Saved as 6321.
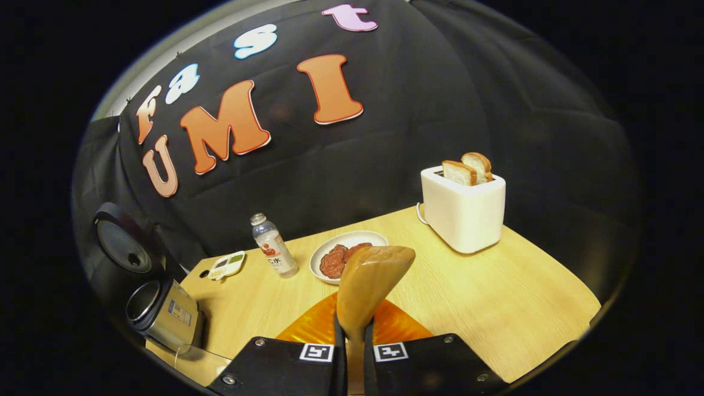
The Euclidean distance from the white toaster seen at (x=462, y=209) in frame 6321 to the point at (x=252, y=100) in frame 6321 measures 71.0 cm.
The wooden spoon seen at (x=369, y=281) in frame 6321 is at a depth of 8.0 cm.
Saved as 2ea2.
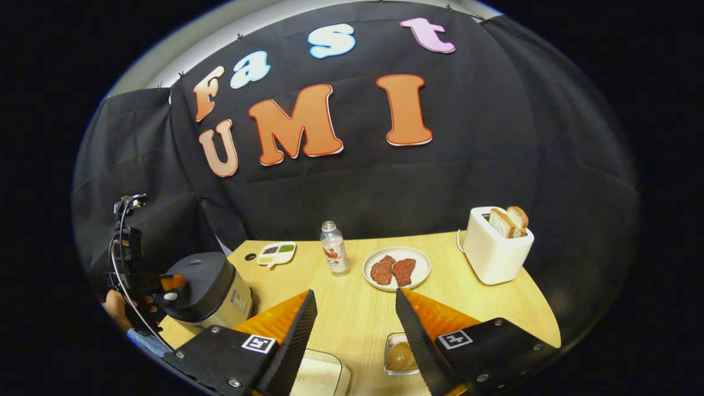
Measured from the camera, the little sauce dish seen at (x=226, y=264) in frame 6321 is 56.6 cm away.
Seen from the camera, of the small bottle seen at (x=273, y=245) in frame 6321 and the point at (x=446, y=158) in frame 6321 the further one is the point at (x=446, y=158) in frame 6321.
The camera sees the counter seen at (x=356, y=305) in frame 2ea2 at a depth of 41.1 cm.
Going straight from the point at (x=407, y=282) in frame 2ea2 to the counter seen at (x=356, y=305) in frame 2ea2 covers 15.3 cm.
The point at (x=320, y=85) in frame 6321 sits 53.4 cm from the camera.
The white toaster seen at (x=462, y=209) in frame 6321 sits 29.8 cm from the camera.
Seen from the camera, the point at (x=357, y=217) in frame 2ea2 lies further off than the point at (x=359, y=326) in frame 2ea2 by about 42.4 cm.
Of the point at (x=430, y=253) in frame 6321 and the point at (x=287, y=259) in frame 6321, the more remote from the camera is the point at (x=287, y=259) in frame 6321.
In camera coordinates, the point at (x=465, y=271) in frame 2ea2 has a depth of 44.5 cm.
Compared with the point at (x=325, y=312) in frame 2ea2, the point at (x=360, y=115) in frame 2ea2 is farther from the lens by 21.9 cm.
